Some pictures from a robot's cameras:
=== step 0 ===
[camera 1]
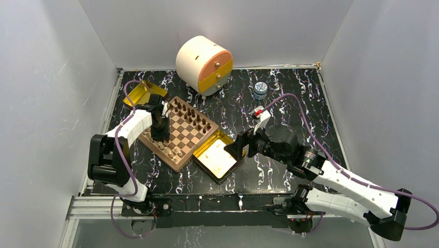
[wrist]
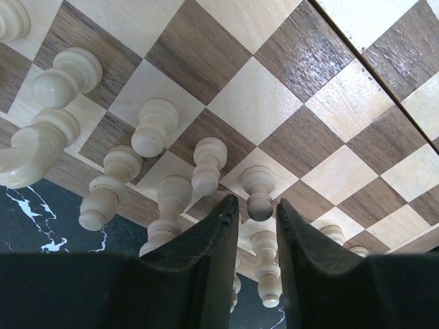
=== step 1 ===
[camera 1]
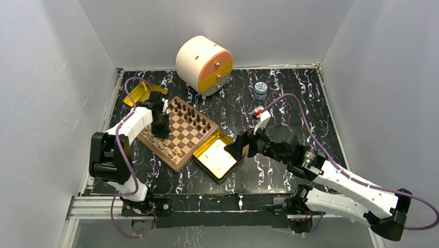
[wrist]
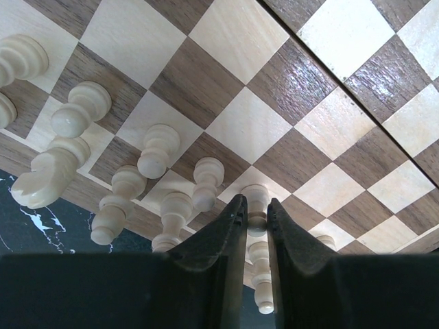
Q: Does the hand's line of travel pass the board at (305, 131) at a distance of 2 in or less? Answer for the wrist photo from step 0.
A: yes
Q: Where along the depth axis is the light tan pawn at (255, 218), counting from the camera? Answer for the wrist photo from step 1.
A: 5.7 in
